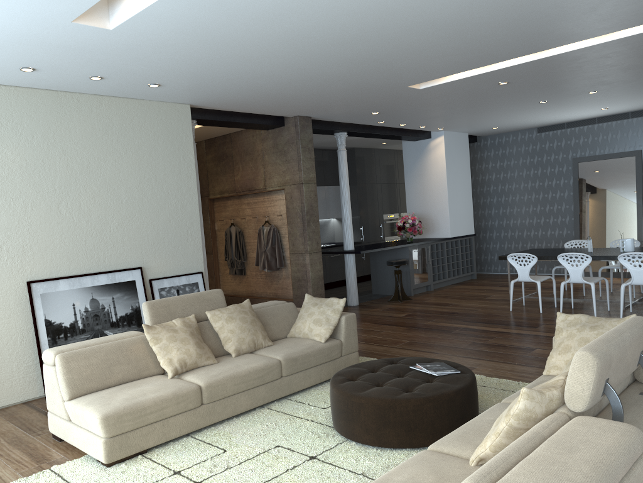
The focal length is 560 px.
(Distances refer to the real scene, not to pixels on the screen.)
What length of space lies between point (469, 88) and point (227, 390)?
4.85m

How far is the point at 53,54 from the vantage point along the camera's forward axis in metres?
4.46

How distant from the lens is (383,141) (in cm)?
1162

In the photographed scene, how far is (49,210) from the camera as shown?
18.0 ft

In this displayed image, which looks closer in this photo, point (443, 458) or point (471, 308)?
point (443, 458)

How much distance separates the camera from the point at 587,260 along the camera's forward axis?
23.3 feet

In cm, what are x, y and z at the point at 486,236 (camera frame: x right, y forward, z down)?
(364, 1224, -12)

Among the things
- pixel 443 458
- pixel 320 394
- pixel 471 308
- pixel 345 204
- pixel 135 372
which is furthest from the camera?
pixel 345 204

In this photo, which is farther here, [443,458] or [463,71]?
[463,71]

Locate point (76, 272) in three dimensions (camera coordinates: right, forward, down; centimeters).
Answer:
(-250, 567, 32)

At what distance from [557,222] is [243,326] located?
832 cm

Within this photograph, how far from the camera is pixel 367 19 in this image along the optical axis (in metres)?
4.19

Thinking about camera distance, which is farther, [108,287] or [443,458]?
[108,287]

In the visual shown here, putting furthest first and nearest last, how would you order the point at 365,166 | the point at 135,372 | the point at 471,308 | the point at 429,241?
the point at 365,166
the point at 429,241
the point at 471,308
the point at 135,372

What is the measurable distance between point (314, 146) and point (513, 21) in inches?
286

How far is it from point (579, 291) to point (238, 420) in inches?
269

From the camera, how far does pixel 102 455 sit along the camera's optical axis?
3628mm

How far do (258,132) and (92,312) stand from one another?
13.1 feet

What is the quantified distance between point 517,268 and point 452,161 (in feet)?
12.2

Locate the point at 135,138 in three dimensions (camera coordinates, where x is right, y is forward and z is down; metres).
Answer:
(-2.05, 6.16, -1.14)

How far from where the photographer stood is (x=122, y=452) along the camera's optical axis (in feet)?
12.1

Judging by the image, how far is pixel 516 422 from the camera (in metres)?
2.30

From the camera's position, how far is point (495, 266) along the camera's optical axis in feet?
39.9
